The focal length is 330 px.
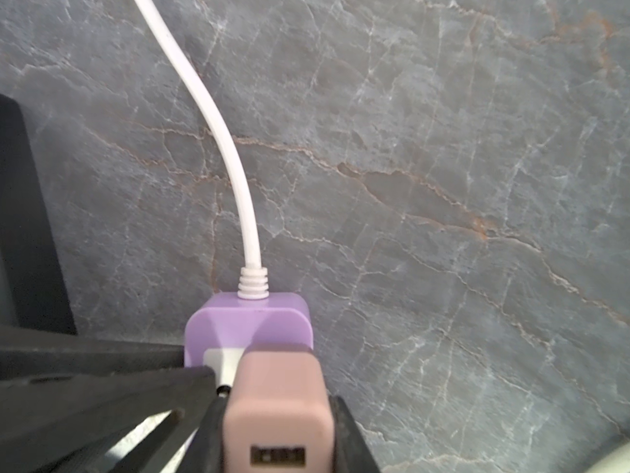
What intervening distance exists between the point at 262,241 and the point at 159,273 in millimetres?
51

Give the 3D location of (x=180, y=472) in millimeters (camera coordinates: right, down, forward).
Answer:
(-28, 45, 65)

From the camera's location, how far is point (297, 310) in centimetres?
12.3

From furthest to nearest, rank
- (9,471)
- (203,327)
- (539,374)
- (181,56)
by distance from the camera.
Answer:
(539,374) → (181,56) → (203,327) → (9,471)

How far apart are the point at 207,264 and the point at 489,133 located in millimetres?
142

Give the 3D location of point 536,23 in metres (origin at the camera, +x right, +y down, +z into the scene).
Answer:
(0.100, -0.092, 0.163)

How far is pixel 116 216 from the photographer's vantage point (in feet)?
0.480

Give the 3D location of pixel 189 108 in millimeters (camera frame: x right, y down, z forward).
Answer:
(-61, -57, 149)

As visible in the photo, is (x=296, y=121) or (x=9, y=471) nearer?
(x=9, y=471)

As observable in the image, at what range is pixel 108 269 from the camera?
14.6cm

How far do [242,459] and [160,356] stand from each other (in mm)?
61

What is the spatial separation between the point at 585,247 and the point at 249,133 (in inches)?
6.33

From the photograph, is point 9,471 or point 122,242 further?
point 122,242

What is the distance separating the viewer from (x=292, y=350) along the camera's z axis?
10.8 centimetres

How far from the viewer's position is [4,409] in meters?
0.064

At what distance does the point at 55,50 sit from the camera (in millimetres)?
144

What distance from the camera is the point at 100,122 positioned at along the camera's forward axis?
146mm

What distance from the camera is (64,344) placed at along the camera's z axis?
0.095 metres

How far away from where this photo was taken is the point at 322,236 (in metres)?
0.155

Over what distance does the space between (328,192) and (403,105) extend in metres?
0.051

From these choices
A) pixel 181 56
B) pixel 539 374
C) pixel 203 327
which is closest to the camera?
pixel 203 327

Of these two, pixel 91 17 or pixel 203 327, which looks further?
pixel 91 17

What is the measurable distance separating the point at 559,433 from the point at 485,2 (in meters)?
0.187
